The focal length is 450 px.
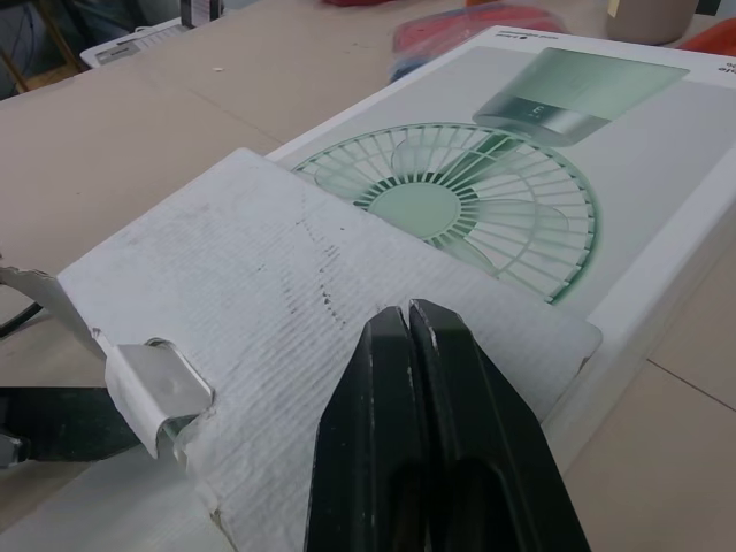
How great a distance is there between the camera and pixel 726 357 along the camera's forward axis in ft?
0.59

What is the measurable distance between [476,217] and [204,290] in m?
0.09

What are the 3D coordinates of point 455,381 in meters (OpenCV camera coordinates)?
(0.014, 0.015, 0.068)

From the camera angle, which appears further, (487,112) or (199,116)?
(199,116)

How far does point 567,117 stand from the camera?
0.574 feet

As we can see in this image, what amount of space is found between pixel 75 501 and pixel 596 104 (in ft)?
0.88

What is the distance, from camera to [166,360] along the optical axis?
11.3 centimetres

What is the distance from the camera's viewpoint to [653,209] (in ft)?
0.44

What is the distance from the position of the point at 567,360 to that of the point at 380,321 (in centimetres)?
4.2

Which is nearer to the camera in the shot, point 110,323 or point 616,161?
point 110,323

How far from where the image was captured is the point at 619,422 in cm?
17.1

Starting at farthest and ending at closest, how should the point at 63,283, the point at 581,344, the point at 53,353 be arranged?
1. the point at 53,353
2. the point at 63,283
3. the point at 581,344

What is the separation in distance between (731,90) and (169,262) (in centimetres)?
21.4

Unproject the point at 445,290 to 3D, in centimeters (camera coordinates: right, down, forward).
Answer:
(2.0, 0.3, 11.5)

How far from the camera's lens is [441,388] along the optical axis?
0.220ft

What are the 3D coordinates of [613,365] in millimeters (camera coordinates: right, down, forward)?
(57, 20, 103)

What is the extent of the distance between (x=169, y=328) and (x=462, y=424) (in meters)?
0.09

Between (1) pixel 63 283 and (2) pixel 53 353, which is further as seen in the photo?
(2) pixel 53 353

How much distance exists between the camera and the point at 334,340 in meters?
0.11

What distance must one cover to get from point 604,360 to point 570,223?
0.05 m

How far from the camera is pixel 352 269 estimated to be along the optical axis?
127 millimetres

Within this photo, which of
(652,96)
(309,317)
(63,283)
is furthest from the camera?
(652,96)

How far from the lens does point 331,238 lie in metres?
0.14
